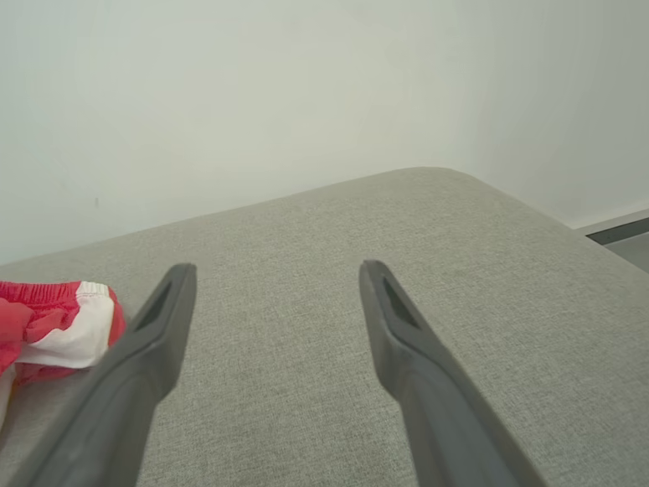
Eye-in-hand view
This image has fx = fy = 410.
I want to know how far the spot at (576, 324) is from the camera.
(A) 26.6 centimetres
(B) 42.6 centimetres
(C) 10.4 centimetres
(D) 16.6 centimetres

(A)

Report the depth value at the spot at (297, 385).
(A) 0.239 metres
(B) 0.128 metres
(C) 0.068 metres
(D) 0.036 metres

(A)

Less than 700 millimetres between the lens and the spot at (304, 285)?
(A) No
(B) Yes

(B)

